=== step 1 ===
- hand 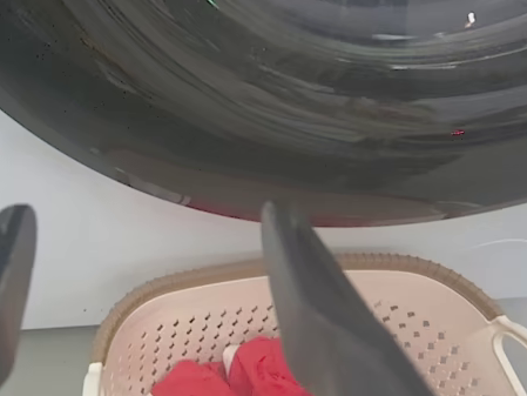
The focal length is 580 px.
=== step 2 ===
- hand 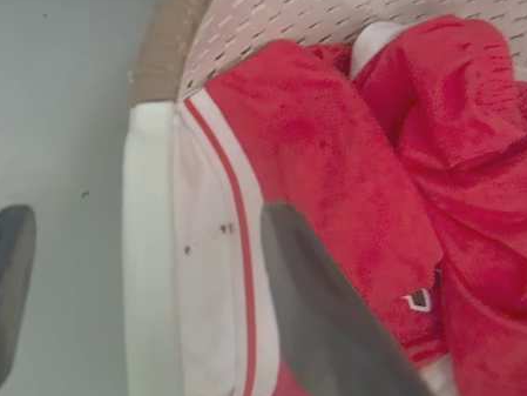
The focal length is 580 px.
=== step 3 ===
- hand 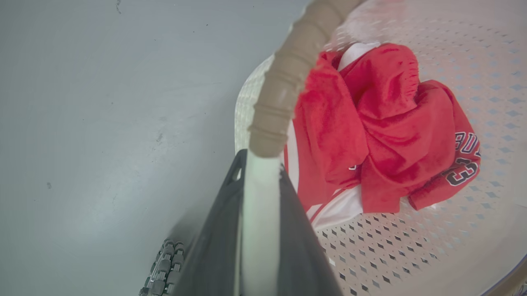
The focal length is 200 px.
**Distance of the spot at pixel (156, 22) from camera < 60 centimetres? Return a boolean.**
True

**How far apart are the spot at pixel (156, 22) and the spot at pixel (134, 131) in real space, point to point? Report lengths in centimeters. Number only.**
23.2

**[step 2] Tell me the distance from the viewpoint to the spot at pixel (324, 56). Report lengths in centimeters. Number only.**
27.4

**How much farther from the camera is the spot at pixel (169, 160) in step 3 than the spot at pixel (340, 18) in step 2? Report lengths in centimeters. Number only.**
18.6

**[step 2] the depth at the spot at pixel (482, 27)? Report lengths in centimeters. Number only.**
24.9

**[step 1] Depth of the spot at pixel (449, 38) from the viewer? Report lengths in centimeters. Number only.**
32.1

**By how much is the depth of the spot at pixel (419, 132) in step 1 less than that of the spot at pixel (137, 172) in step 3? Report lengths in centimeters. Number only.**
9.4

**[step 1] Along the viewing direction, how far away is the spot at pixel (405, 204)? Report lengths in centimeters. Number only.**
36.7

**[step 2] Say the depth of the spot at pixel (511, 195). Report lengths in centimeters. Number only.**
26.7

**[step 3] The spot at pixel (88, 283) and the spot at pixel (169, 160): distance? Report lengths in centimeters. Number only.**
33.9

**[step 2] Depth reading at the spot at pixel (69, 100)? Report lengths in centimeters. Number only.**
25.5

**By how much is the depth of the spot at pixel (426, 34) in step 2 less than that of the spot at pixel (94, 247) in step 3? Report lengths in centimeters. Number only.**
17.2

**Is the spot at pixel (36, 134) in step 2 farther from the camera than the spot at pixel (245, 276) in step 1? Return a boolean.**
False

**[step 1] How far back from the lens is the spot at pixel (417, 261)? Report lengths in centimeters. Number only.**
48.2

